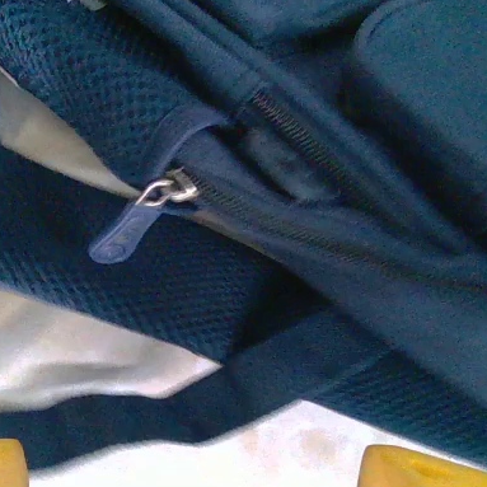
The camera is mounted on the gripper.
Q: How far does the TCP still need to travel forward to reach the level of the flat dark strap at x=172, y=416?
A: 7.5 centimeters
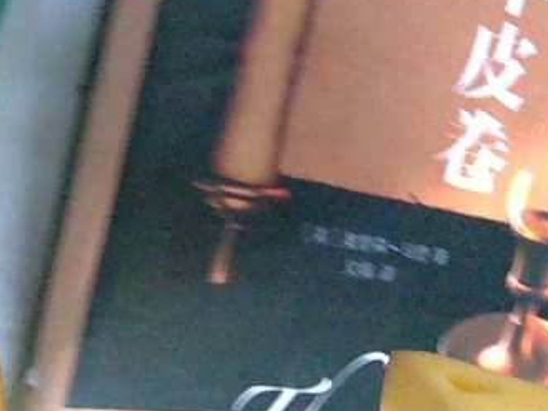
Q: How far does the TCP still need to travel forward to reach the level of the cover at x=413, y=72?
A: 4.2 centimeters
